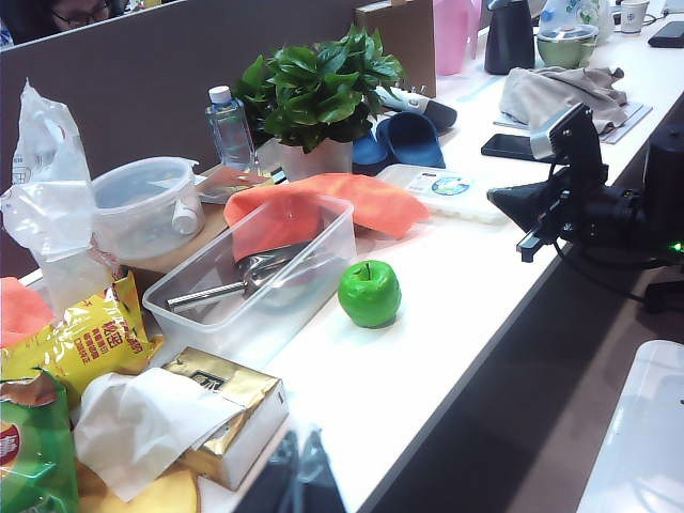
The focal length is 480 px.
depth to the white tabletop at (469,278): 67.0 centimeters
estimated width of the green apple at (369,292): 7.8 centimeters
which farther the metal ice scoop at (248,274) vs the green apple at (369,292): The metal ice scoop
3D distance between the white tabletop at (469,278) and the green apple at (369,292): 17.3 centimeters
